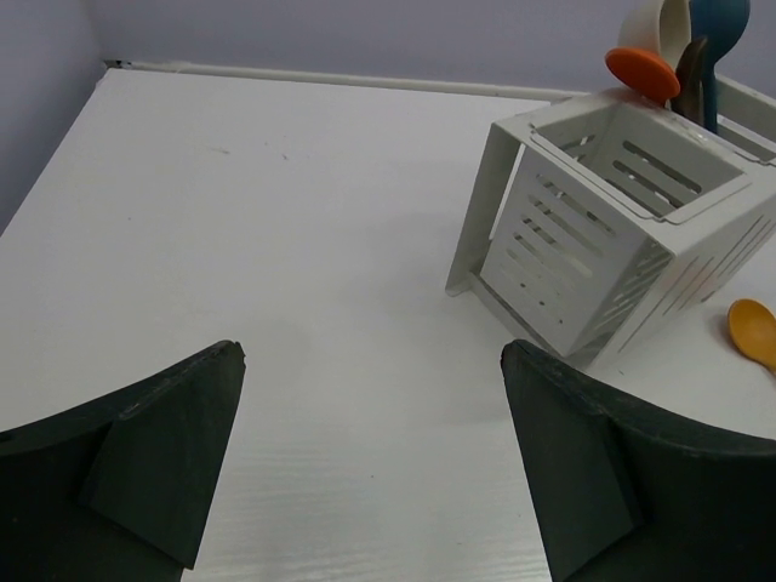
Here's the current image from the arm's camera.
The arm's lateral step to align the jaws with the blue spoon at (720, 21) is 20 centimetres right.
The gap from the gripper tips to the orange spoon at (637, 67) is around 21 centimetres.
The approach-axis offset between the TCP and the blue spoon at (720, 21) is 21 centimetres.
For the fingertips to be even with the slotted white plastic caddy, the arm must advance 7 centimetres.
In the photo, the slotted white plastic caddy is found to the right of the gripper.
